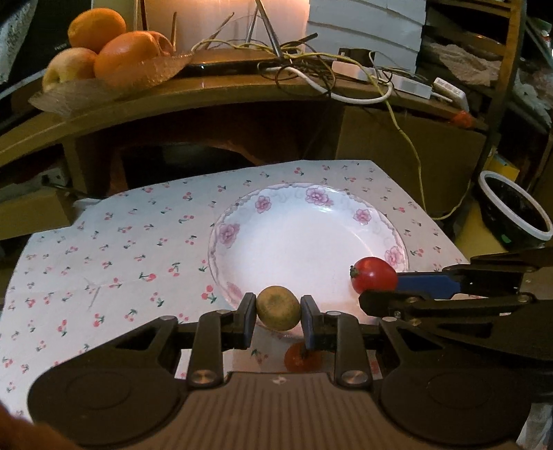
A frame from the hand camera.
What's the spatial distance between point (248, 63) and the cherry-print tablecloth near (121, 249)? around 33.8 cm
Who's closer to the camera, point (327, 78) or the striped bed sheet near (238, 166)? not visible
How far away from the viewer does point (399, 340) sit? around 7.5 cm
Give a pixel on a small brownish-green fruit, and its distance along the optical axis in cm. (278, 308), 13.3 cm
